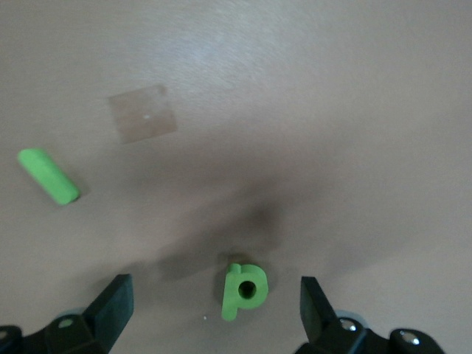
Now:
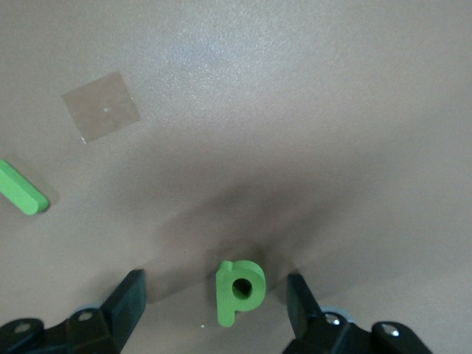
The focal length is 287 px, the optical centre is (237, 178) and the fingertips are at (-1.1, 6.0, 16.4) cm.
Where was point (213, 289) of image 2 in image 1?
[219, 286]
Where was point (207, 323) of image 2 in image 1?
[210, 315]
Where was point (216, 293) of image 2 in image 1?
[223, 292]
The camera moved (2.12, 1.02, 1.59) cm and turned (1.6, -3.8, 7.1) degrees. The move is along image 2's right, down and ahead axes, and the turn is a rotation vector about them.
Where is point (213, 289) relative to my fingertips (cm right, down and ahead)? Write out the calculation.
Same point in image 1: (219, 286)
Lens distortion: small
Corrected for the turn = (219, 286) rotated by (-1.6, 3.8, -7.1) degrees = (252, 295)
Shift in x = 252 - 213 = 39 px
Pixels from centre = 252 - 237 = 15 px
Depth = (focal length * move right - pixels from centre * move ahead) / shift = (287 * 2.12 - 15 * 1.59) / 39 = (608.44 - 23.85) / 39 = 584.59 / 39 = 15.0 cm
Right of the camera = (x - centre x) * depth / focal length = (213 - 237) * 15.0 / 287 = -1.3 cm
Down from the camera = (y - centre y) * depth / focal length = (289 - 178) * 15.0 / 287 = 5.8 cm
Offset = (right, down, depth) - fingertips = (-1.3, 5.8, 15.0) - (-1.1, 6.0, 16.4) = (-0.2, -0.2, -1.4) cm
Would closing now pinch that exact spot? yes
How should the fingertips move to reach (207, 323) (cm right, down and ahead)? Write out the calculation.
Same point in image 1: (210, 315)
Lens distortion: small
Corrected for the turn = (210, 315) rotated by (-1.6, 3.8, -7.1) degrees = (247, 326)
Shift in x = 247 - 207 = 40 px
Pixels from centre = 247 - 237 = 10 px
Depth = (focal length * move right - pixels from centre * move ahead) / shift = (287 * 2.12 - 10 * 1.59) / 40 = (608.44 - 15.9) / 40 = 592.54 / 40 = 14.8 cm
Right of the camera = (x - centre x) * depth / focal length = (207 - 237) * 14.8 / 287 = -1.5 cm
Down from the camera = (y - centre y) * depth / focal length = (323 - 178) * 14.8 / 287 = 7.5 cm
Offset = (right, down, depth) - fingertips = (-1.5, 7.5, 14.8) - (-1.1, 6.0, 16.4) = (-0.4, 1.5, -1.6) cm
Would closing now pinch that exact spot? maybe
